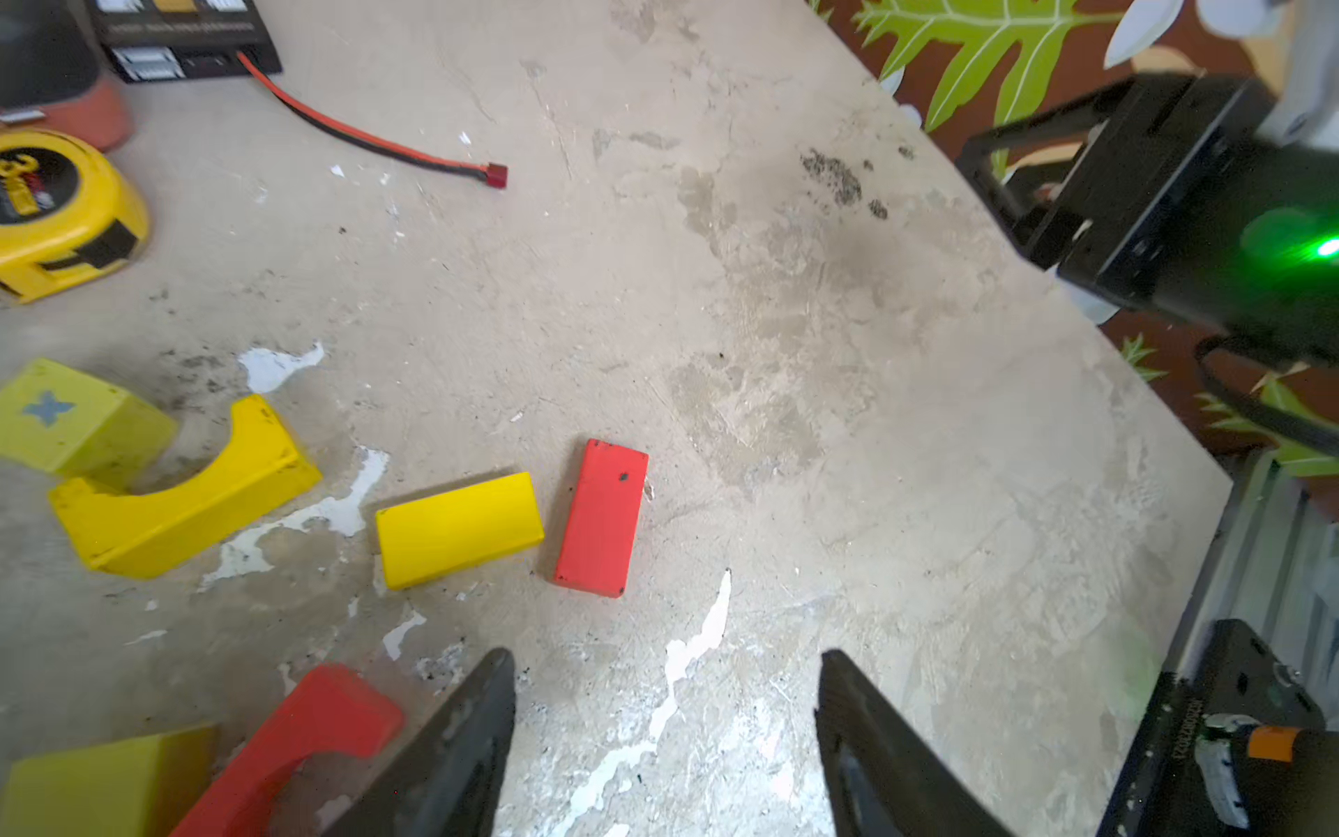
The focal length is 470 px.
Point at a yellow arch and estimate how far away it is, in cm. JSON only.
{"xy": [182, 499], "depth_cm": 15.0}
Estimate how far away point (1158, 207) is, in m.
0.162
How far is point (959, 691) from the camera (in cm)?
23.7
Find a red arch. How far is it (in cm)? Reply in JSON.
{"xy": [304, 747], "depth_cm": 13.5}
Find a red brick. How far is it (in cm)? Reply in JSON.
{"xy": [602, 518], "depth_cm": 20.3}
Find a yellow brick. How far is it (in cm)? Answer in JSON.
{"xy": [457, 527], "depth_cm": 18.5}
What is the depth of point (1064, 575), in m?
0.288
